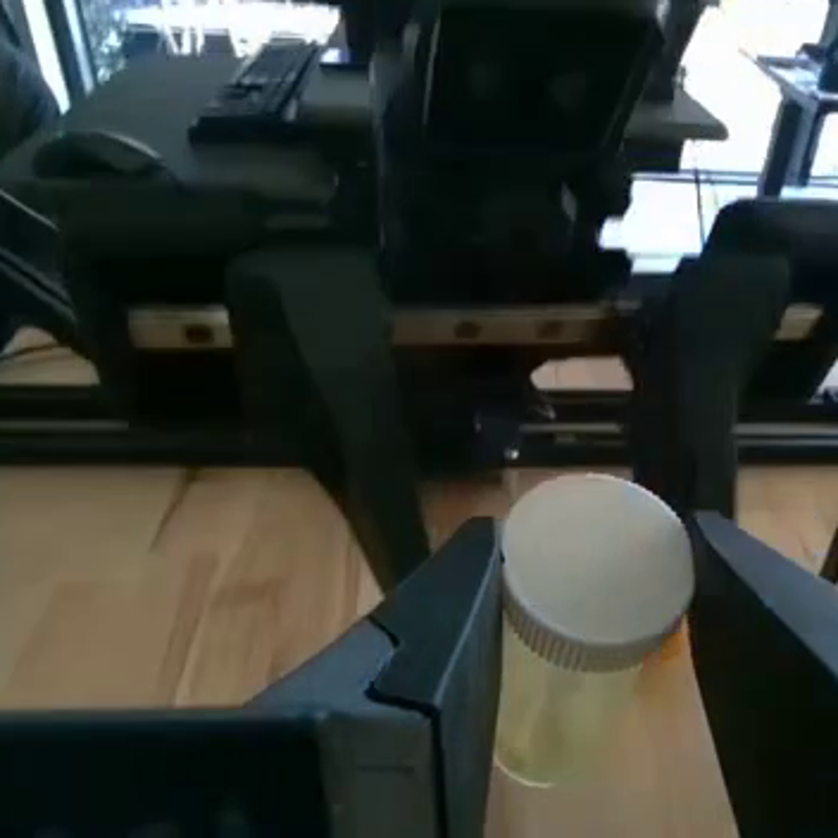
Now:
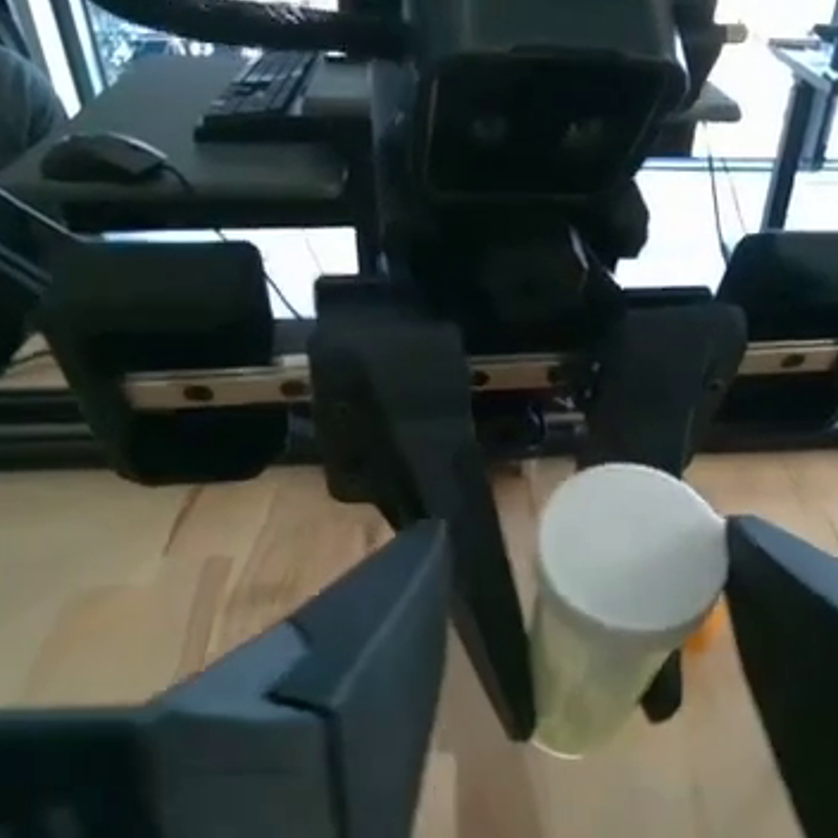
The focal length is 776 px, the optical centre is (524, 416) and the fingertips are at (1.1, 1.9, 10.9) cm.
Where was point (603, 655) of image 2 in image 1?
[570, 674]
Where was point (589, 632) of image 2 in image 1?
[555, 647]
